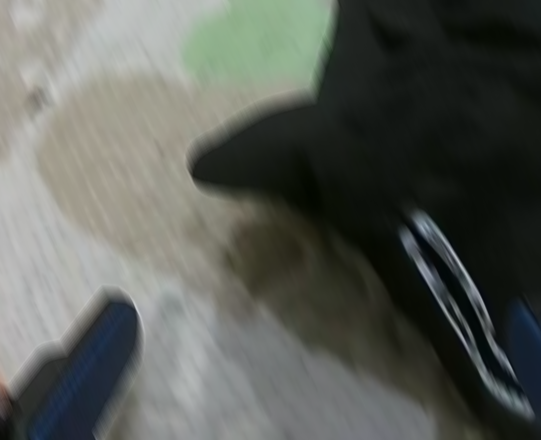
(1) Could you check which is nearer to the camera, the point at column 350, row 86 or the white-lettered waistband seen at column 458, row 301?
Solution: white-lettered waistband seen at column 458, row 301
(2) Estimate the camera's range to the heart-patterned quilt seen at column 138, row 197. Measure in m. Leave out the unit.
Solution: 0.169
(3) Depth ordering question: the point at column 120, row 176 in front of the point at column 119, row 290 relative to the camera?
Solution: no
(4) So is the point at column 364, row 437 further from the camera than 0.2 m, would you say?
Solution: no
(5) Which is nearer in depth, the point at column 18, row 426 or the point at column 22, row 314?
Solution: point at column 18, row 426
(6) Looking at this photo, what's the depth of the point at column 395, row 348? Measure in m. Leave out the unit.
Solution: 0.145
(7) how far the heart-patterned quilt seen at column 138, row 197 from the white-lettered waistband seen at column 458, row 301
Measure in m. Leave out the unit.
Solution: 0.111
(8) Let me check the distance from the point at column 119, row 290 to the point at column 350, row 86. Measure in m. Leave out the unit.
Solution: 0.125
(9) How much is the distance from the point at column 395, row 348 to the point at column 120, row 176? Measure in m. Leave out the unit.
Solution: 0.112
